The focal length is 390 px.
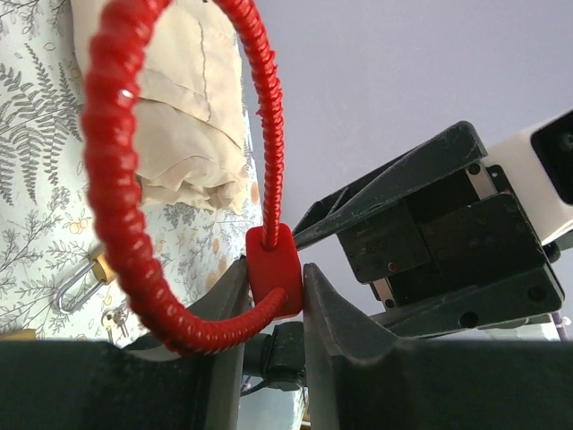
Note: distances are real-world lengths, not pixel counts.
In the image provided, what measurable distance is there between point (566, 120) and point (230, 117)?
0.323 metres

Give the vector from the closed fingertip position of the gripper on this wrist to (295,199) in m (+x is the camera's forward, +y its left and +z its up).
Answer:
(0.644, -0.023, 0.052)

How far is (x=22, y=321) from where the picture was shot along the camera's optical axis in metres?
0.265

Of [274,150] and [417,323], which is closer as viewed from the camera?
[274,150]

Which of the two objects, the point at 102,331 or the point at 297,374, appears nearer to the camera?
the point at 102,331

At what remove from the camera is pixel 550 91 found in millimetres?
599

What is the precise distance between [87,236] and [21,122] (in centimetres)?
10.3

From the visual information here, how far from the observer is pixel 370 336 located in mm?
78

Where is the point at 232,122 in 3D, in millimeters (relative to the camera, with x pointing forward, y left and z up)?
(433, 61, 104)

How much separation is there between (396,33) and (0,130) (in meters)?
0.570

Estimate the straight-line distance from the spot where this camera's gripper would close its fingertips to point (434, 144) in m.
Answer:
0.106

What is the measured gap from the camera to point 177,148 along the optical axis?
32.2 centimetres

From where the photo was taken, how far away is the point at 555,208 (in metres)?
0.195

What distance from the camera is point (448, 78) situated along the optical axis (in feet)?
2.061

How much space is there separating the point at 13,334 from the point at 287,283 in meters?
0.224

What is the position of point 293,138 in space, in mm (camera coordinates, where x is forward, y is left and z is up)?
(736, -12, 146)

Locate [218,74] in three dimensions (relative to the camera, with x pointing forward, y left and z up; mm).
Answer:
(411, 73, 150)

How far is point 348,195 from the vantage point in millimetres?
233

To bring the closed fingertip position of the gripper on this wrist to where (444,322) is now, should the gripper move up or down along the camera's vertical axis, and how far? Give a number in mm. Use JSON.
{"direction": "down", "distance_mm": 31}

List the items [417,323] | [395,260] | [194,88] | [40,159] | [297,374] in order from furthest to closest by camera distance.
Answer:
[297,374] → [194,88] → [40,159] → [395,260] → [417,323]

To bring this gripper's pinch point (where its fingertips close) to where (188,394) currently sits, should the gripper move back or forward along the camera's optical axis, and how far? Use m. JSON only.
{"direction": "back", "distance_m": 0.097}

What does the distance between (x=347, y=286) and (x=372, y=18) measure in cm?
52.9

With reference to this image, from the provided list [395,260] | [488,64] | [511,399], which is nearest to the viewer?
[511,399]

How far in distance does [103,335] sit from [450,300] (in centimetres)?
29.7

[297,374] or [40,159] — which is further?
[297,374]

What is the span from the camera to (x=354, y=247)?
0.242 meters

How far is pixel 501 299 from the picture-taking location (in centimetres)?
18.4
